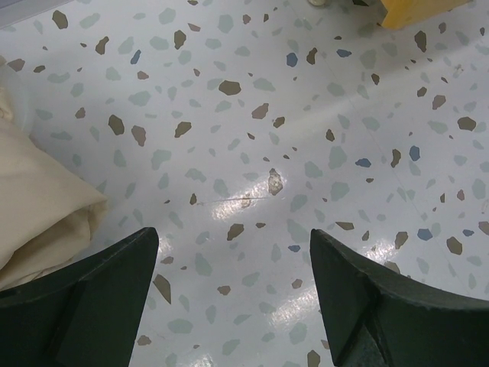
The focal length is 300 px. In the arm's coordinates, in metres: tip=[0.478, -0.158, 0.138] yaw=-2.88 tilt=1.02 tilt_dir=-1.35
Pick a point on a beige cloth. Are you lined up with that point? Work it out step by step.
Beige cloth: pixel (51, 210)
Going straight down, the gripper lands at: (229, 237)
Gap right in the picture: about -0.084 m
Gap up in the picture: about 0.010 m
Picture right, in the arm's axes = (cos(yaw), sin(yaw)) = (cos(-2.88), sin(-2.88)) = (-0.966, -0.259)
Picture up, in the arm's axes = (-sin(yaw), cos(yaw)) = (0.259, -0.966)
Move = gap right * picture right + gap up * picture up = -0.084 * (-0.966, -0.259) + 0.010 * (0.259, -0.966) = (0.084, 0.012) m
New position = tip + move = (0.478, -0.158) + (0.084, 0.012) = (0.562, -0.146) m
Length of the move = sqrt(0.084^2 + 0.012^2) = 0.085 m
Lined up (within 0.02 m)? 0.085 >= 0.02, so no
